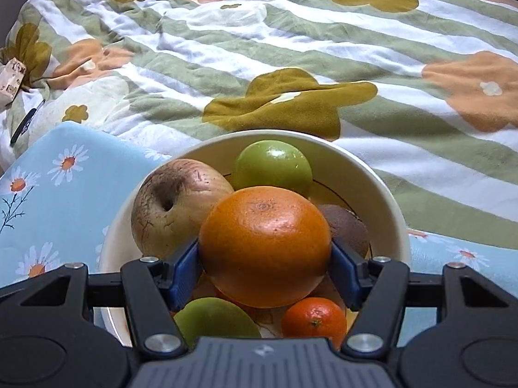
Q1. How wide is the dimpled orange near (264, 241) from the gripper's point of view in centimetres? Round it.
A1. about 5 cm

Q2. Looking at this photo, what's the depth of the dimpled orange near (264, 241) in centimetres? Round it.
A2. about 12 cm

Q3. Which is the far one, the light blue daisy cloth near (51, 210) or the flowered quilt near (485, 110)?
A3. the flowered quilt

